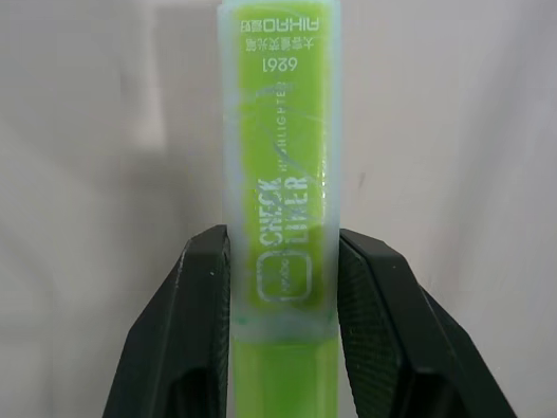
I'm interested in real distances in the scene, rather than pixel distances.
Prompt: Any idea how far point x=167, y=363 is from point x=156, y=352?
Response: 3 mm

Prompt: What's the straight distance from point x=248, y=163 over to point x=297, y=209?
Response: 14 mm

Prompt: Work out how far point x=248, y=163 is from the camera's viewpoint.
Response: 86 mm

